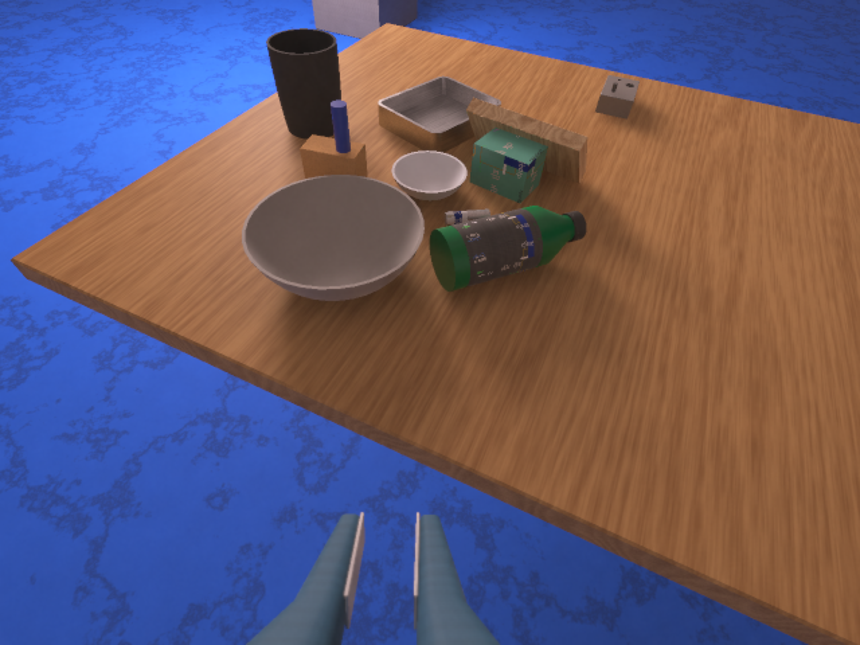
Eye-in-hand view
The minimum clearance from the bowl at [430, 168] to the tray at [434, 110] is 0.036 m.
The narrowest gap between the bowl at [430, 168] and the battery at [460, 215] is 0.022 m.
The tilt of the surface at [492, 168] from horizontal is 90°.
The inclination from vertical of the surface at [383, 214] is 36°.
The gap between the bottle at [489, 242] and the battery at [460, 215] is 0.039 m.
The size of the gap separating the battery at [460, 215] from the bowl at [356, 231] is 0.058 m.
